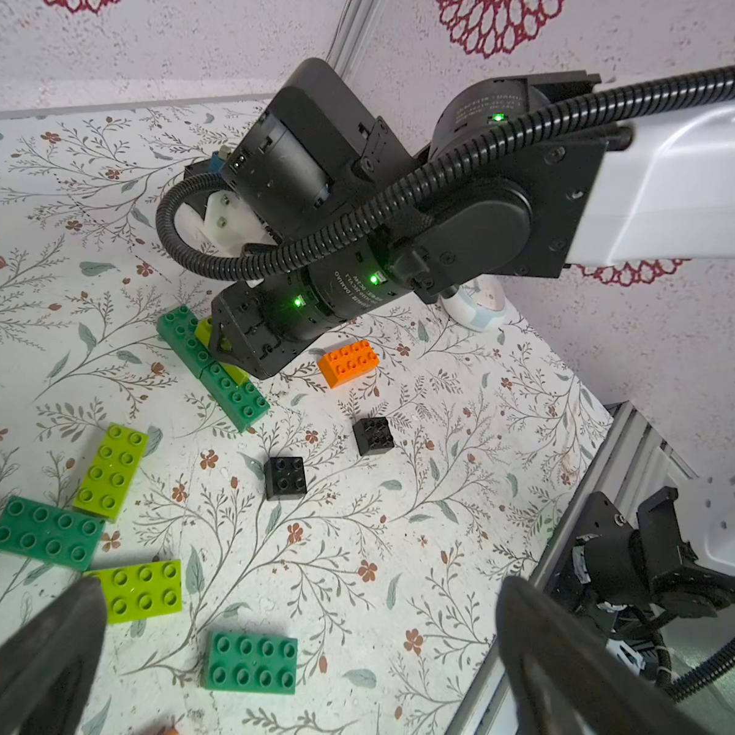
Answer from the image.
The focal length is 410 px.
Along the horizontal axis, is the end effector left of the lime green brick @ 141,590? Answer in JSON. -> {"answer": false}
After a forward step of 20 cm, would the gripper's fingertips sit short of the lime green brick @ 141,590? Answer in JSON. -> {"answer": false}
